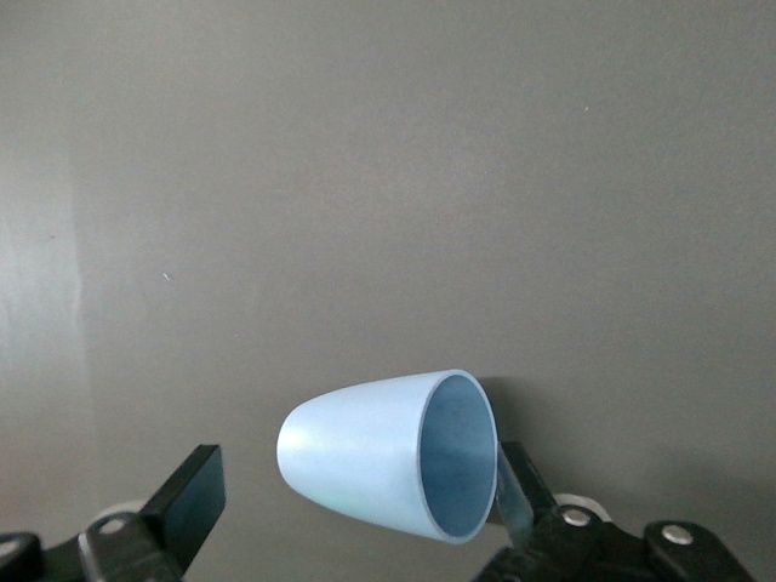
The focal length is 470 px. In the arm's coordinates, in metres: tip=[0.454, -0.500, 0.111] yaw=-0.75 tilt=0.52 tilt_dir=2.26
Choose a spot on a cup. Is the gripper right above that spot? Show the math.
Cup: pixel (394, 454)
Going straight down, the gripper lands at: (407, 444)
Error right in the image ≈ -0.007 m
Error up in the image ≈ -0.005 m
Image right, in the arm's axes = (cos(yaw), sin(yaw)) = (cos(-0.75), sin(-0.75)) = (0.732, -0.682)
Image up, in the arm's axes = (-sin(yaw), cos(yaw)) = (0.682, 0.732)
Move = error right × image right + error up × image up = -0.007 × (0.732, -0.682) + (-0.005) × (0.682, 0.732) = (-0.009, 0.001) m
New position = tip + move = (0.454, -0.500) + (-0.009, 0.001) = (0.445, -0.499) m
Length of the move = √((-0.009)² + 0.001²) = 0.009 m
Lined up (within 0.02 m)? 0.009 < 0.02, so yes
